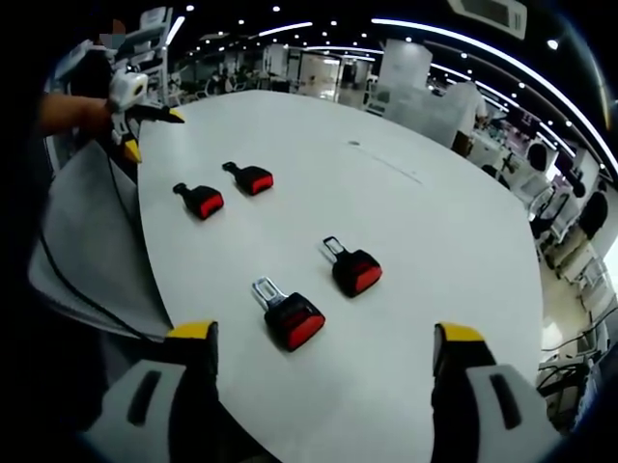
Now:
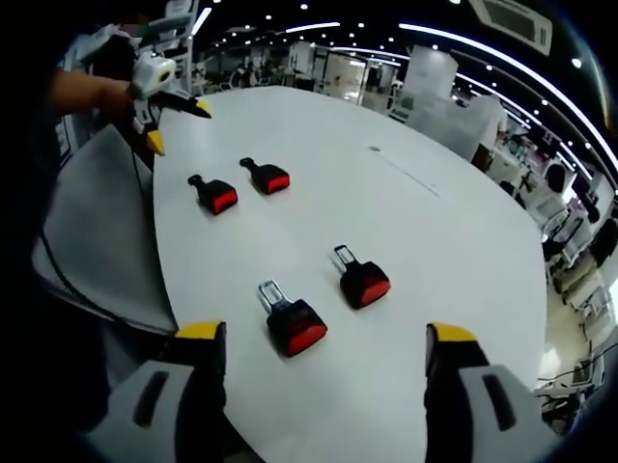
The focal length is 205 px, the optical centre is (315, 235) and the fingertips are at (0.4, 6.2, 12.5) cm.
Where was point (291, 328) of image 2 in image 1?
[288, 322]
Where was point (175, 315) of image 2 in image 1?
[171, 321]
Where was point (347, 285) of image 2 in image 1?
[339, 275]
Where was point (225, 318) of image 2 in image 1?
[217, 318]
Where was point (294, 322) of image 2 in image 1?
[291, 316]
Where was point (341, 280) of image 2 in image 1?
[333, 270]
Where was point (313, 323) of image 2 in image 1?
[310, 315]
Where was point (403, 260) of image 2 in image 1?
[392, 247]
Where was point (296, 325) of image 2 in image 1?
[294, 318]
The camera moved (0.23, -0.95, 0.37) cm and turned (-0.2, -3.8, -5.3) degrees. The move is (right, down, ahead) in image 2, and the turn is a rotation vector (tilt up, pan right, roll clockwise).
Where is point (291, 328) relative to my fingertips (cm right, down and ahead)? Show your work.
In image 1: (288, 322)
Lens distortion: too large to triangulate
Estimated depth ~ 18.3 cm
Right of the camera ~ -2.3 cm
Down from the camera ~ 9.0 cm
From the fingertips = (right, down, depth) - fingertips = (-2.3, 9.0, 18.3) - (0.4, 6.2, 12.5) = (-2.7, 2.8, 5.8) cm
Between the fingers? no
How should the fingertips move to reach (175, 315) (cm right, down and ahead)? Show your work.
In image 1: (171, 321)
Lens distortion: too large to triangulate
Estimated depth ~ 18.8 cm
Right of the camera ~ -16.7 cm
Down from the camera ~ 9.6 cm
From the fingertips = (right, down, depth) - fingertips = (-16.7, 9.6, 18.8) - (0.4, 6.2, 12.5) = (-17.1, 3.4, 6.3) cm
Between the fingers? no
